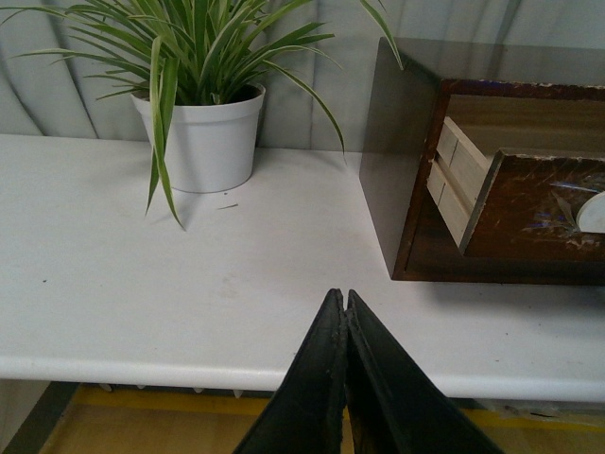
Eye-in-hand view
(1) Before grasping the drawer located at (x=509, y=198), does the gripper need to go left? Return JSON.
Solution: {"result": false}
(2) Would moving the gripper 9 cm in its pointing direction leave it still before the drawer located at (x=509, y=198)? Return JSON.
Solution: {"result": true}
